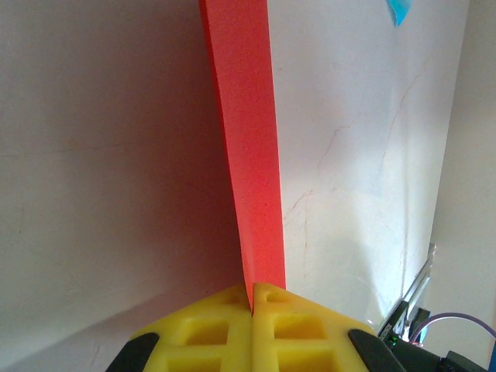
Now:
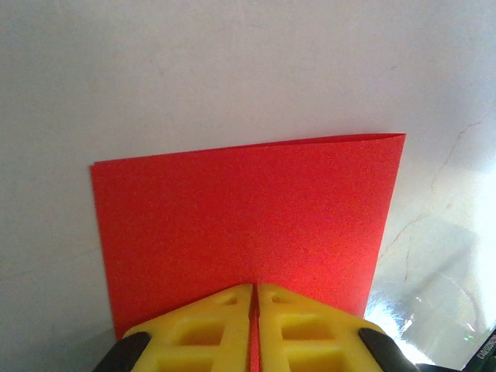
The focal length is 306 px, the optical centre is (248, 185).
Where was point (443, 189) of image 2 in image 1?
[328, 173]
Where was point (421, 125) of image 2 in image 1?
[304, 117]
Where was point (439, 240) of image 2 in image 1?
[330, 217]
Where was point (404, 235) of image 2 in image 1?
[300, 205]
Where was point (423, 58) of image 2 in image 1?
[300, 68]
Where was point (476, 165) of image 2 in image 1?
[351, 160]
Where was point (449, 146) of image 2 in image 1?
[328, 139]
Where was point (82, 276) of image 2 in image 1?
[51, 174]
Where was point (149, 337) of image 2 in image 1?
on the gripper
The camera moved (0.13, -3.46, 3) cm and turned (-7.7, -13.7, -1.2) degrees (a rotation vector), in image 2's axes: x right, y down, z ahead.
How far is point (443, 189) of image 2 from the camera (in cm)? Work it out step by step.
In image 1: (328, 173)
Lens distortion: small
Corrected for the turn = (328, 173) rotated by (7.7, 13.7, 1.2) degrees = (416, 131)
Shift in y = 131 - 189 = -58 px
Pixels from centre = 131 - 185 = -54 px
Depth = (focal length × move down - pixels from centre × move ahead) / shift = (306 × (-3.46) - (-54) × 3) / (-58) = (-1058.76 - (-162)) / (-58) = -896.76 / (-58) = 15.5 cm
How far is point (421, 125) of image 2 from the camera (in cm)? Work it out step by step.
In image 1: (304, 117)
Lens distortion: small
Corrected for the turn = (304, 117) rotated by (7.7, 13.7, 1.2) degrees = (391, 67)
Shift in y = 67 - 125 = -58 px
Pixels from centre = 67 - 185 = -118 px
Depth = (focal length × move down - pixels from centre × move ahead) / shift = (306 × (-3.46) - (-118) × 3) / (-58) = (-1058.76 - (-354)) / (-58) = -704.76 / (-58) = 12.2 cm
